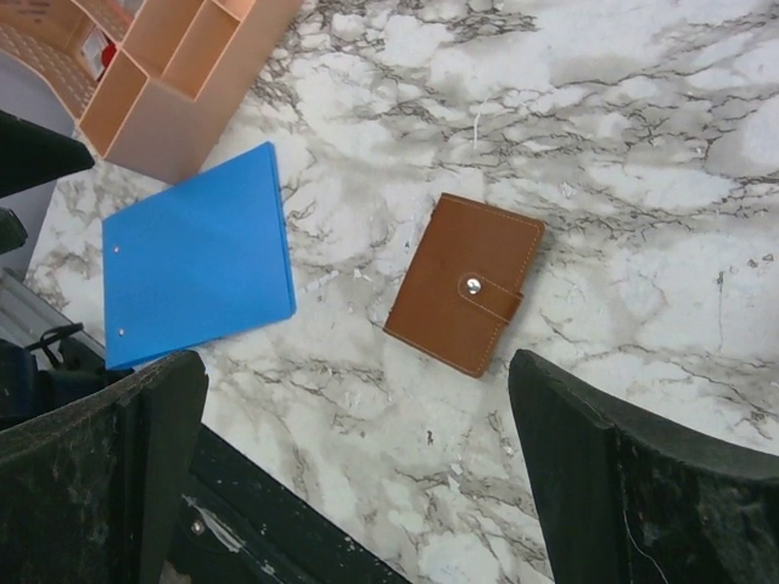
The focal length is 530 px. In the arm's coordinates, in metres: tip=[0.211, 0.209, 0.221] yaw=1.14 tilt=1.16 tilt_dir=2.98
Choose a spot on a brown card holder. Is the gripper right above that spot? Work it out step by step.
Brown card holder: pixel (458, 301)
Where the gripper would land: (542, 386)
Error right in the picture ~ -0.045 m
Error up in the picture ~ 0.055 m
Picture right, in the arm's axes = (cos(yaw), sin(yaw)) = (cos(1.14), sin(1.14)) = (0.418, 0.909)
Picture up, in the arm's axes = (-sin(yaw), cos(yaw)) = (-0.909, 0.418)
Move = error right * picture right + error up * picture up = -0.045 * (0.418, 0.909) + 0.055 * (-0.909, 0.418) = (-0.069, -0.018) m
Target = tip + move = (0.211, 0.209) + (-0.069, -0.018) = (0.142, 0.191) m
Length of the move = sqrt((-0.069)**2 + (-0.018)**2) = 0.071 m
Lined up (within 0.02 m)? 0.071 >= 0.02, so no
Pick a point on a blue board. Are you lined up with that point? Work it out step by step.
Blue board: pixel (200, 286)
Where the gripper would land: (542, 386)
Error right in the picture ~ -0.297 m
Error up in the picture ~ 0.098 m
Picture right, in the arm's axes = (cos(yaw), sin(yaw)) = (cos(1.14), sin(1.14)) = (0.418, 0.909)
Picture up, in the arm's axes = (-sin(yaw), cos(yaw)) = (-0.909, 0.418)
Move = error right * picture right + error up * picture up = -0.297 * (0.418, 0.909) + 0.098 * (-0.909, 0.418) = (-0.213, -0.229) m
Target = tip + move = (0.211, 0.209) + (-0.213, -0.229) = (-0.002, -0.020) m
Length of the move = sqrt((-0.213)**2 + (-0.229)**2) = 0.313 m
Lined up (within 0.02 m)? 0.313 >= 0.02, so no
